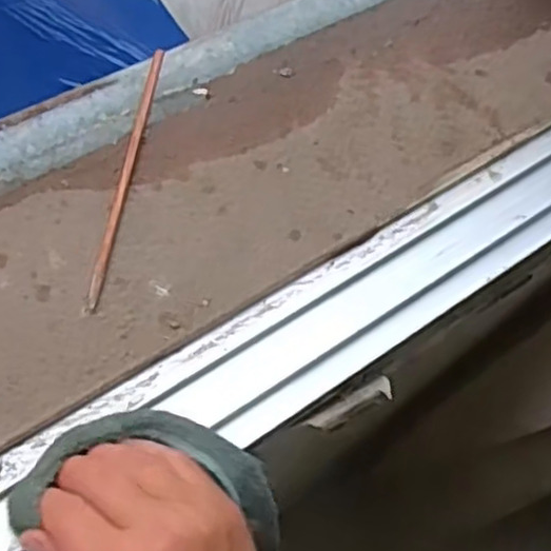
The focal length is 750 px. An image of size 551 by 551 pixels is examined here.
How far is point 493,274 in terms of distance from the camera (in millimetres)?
494

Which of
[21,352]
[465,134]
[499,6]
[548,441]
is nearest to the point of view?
[21,352]

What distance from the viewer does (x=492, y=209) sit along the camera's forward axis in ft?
1.74

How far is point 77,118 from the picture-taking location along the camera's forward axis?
1.660 feet

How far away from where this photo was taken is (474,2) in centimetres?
65.7

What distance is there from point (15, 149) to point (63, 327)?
142 millimetres

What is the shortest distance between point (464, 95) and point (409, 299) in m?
0.20

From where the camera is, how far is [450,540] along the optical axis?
4.330 ft

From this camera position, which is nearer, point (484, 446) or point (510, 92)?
point (510, 92)

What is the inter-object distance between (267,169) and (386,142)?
0.10 meters

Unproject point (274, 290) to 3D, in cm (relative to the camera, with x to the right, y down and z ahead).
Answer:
(-0.3, 0.8, 46.4)

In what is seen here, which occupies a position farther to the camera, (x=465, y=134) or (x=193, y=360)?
(x=465, y=134)

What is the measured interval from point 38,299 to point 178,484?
0.15 m

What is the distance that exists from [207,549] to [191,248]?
0.637 ft

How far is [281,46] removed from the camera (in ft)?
1.93

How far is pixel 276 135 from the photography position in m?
0.53

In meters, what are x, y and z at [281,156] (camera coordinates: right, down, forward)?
(0.002, -0.084, 0.521)

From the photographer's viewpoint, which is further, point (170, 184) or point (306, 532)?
point (306, 532)

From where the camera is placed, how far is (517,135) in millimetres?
578

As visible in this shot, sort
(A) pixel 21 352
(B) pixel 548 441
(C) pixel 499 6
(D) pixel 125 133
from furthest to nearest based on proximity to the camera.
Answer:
(B) pixel 548 441 > (C) pixel 499 6 > (D) pixel 125 133 > (A) pixel 21 352

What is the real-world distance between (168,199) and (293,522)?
38.49 inches

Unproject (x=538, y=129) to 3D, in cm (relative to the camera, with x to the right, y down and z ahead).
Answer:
(19.0, -11.1, 58.6)

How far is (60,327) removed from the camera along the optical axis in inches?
16.59
